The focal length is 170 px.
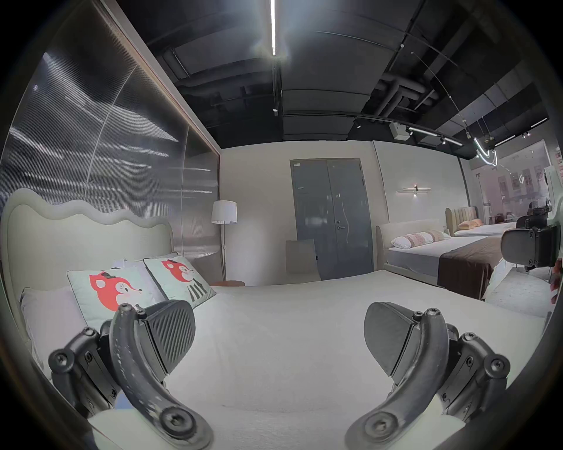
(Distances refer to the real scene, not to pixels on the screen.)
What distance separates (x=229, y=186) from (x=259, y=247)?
1.26m

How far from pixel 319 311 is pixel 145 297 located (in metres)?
0.83

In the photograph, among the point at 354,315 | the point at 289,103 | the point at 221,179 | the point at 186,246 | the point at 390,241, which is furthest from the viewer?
the point at 221,179

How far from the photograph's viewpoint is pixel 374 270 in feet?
9.44

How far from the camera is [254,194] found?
296.7 cm

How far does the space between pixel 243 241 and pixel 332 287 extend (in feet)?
6.68

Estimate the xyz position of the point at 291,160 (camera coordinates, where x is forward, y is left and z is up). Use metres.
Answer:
(3.028, -0.179, 1.226)

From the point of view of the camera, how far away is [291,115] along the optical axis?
7.551 feet

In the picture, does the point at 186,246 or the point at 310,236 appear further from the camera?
the point at 310,236

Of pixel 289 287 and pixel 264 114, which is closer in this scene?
pixel 289 287

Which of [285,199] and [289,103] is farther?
[285,199]

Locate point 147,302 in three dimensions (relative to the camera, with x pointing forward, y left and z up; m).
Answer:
(0.508, 0.576, -0.334)

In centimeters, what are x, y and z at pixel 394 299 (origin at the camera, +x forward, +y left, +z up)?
(70.3, -60.1, -40.2)

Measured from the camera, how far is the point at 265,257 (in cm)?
284.7

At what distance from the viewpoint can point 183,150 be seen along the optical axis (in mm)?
1775

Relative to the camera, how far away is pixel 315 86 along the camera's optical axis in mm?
1673

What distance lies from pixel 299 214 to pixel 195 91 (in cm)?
301.6

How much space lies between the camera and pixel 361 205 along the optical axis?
9.728 feet

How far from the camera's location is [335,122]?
2487 millimetres

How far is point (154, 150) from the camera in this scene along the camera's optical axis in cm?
120.9

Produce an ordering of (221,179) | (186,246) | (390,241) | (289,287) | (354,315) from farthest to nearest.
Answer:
(221,179) → (390,241) → (186,246) → (289,287) → (354,315)

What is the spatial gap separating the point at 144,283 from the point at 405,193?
4.17 m

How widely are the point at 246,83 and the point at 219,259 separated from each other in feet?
10.22
